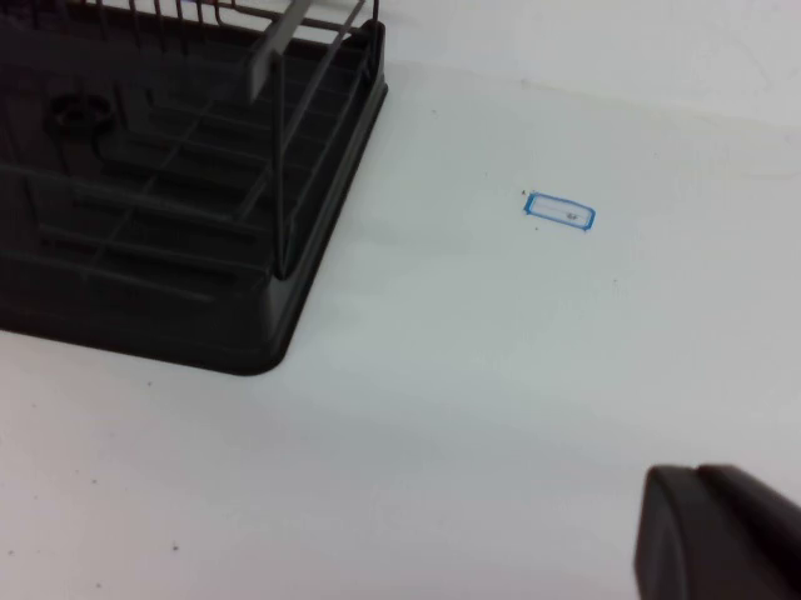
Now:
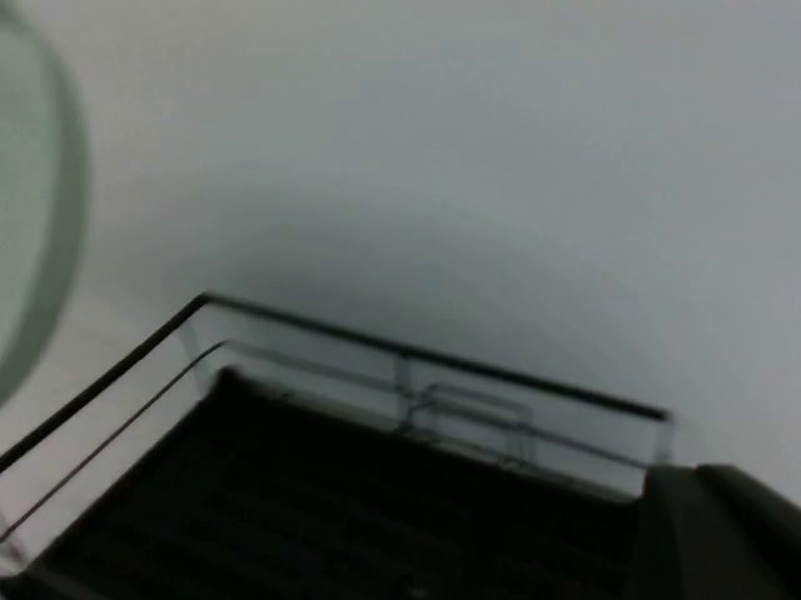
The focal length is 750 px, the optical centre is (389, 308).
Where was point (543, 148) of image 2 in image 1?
out of view
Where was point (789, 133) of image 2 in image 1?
out of view
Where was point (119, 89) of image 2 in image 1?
out of view
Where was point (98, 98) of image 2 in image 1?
out of view
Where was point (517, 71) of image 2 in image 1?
out of view
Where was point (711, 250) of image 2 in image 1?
out of view
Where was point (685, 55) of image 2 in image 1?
out of view
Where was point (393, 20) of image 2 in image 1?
out of view
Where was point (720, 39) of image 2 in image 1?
out of view
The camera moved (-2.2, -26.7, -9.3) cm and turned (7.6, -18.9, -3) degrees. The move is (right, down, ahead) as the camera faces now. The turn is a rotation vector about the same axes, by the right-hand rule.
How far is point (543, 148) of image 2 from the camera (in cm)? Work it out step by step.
In image 1: out of view, so can't triangulate
Depth by eye ≈ 45.0 cm
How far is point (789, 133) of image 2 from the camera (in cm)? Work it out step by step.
In image 1: out of view, so can't triangulate
Depth by eye ≈ 38.8 cm
